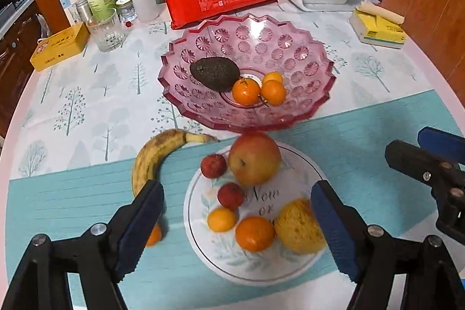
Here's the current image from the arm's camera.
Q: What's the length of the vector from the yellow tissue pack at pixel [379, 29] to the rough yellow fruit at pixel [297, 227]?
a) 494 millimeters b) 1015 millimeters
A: a) 494 millimeters
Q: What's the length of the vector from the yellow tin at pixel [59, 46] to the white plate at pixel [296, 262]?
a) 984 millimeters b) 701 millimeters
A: b) 701 millimeters
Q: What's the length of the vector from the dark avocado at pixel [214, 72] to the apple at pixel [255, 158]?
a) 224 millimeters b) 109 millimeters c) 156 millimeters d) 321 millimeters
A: c) 156 millimeters
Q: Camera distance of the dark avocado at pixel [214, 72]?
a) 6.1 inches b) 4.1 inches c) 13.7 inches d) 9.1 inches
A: c) 13.7 inches
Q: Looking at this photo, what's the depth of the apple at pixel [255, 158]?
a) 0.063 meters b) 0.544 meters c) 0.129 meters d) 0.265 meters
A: d) 0.265 meters
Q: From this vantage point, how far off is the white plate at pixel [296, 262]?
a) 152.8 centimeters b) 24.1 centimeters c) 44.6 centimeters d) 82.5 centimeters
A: b) 24.1 centimeters
